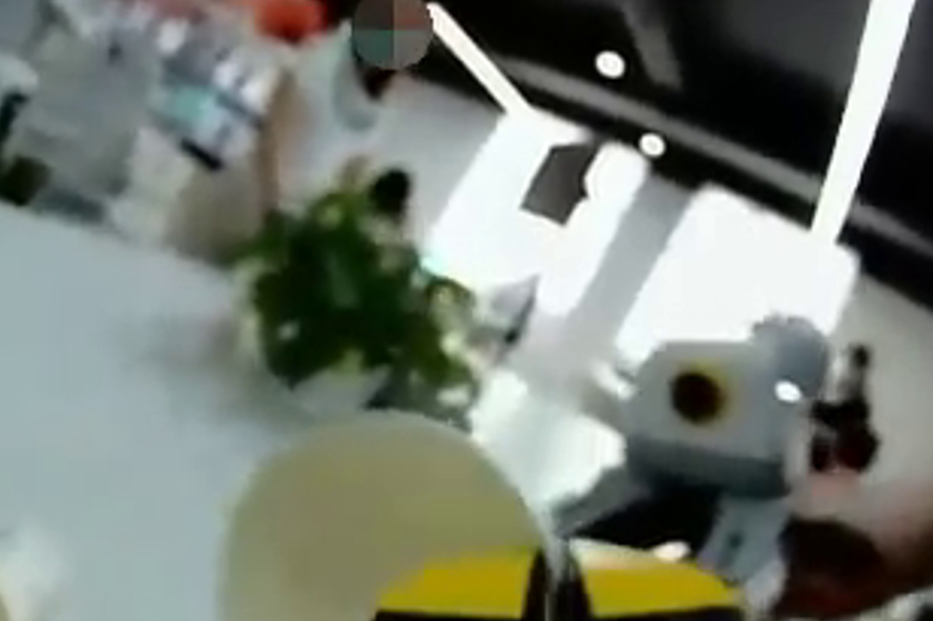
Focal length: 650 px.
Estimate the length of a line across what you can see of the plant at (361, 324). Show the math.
Real size ≈ 37.0 cm
Edge pixels: (261, 230), (453, 411)
Size in the image = √((453 - 261)² + (411 - 230)²) = 264 px
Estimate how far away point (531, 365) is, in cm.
537.1
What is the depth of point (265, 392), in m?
0.856
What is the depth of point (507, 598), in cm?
9.5
